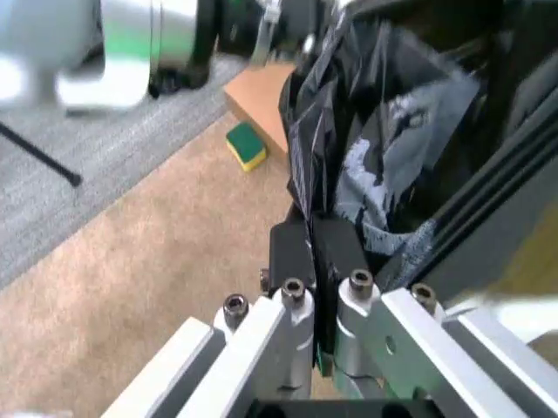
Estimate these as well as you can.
Q1. Say how much deeper the spot at pixel 51,258 sits than the spot at pixel 17,396. Answer in a sentence.
A1. The gap is 5.9 inches.

Q2. How far is the spot at pixel 60,204 from the spot at pixel 17,396? Tell me briefly.
A2. roughly 15.9 inches

Q3. What's the range from the camera to the spot at pixel 120,255? Answer in a sentence.
A3. The depth is 26.6 inches.

Q4. Give me the range from the camera to the spot at pixel 258,111. Answer in a sentence.
A4. It's about 30.0 inches away.

Q5. Depth estimate for the spot at pixel 94,267, please. Tell me briefly.
A5. 26.4 inches or so.

Q6. please estimate depth for the spot at pixel 60,204
Answer in a sentence.
A6. The camera is 32.0 inches from the spot at pixel 60,204.

Q7. Estimate the distance from the camera to the spot at pixel 188,144. Tell me briefly.
A7. Close to 32.7 inches.

